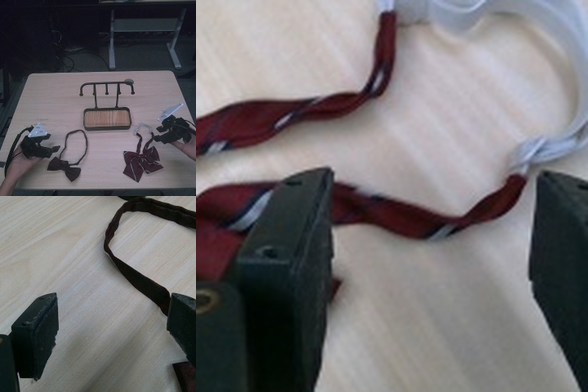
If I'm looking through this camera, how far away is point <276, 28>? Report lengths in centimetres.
Depth: 17.4 cm.

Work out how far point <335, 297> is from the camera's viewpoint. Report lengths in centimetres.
Around 16.1 cm.

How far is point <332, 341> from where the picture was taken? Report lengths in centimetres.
Its depth is about 15.8 cm.

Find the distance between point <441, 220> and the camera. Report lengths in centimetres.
That's 15.9 cm.

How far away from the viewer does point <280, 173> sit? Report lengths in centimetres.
Estimated at 16.6 cm.

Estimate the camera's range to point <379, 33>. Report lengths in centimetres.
About 17.1 cm from the camera.

